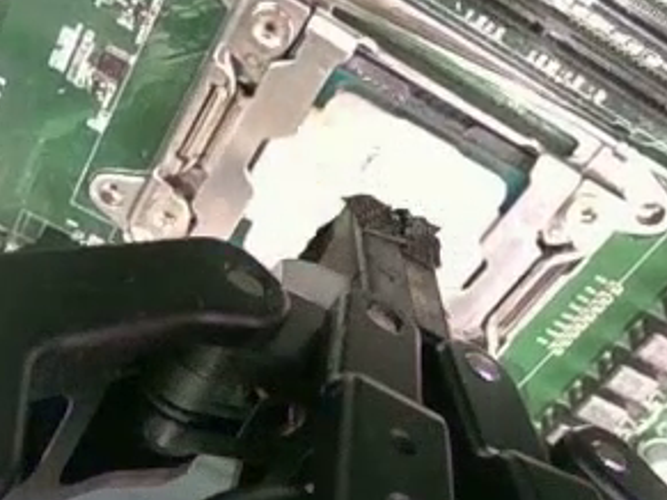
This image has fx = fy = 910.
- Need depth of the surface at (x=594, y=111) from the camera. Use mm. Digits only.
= 169
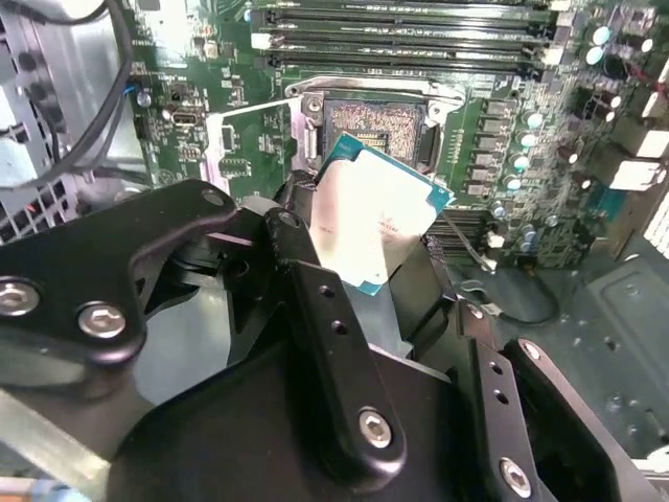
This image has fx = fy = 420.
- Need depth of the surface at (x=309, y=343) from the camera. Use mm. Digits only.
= 72
